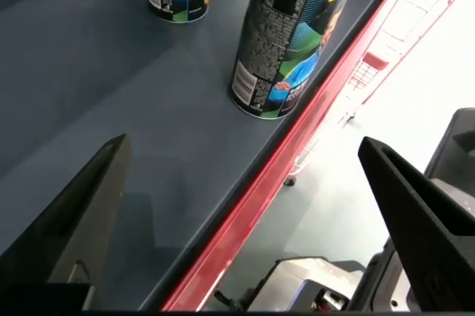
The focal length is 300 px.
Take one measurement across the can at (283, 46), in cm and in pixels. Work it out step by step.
Real size ~ 6.1 cm
Edge pixels: (242, 28), (317, 61)
Size in pixels = sqrt((317 - 242)**2 + (61 - 28)**2) = 82 px
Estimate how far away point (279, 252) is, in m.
1.183
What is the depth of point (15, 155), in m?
0.222
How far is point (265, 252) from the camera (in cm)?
116.9
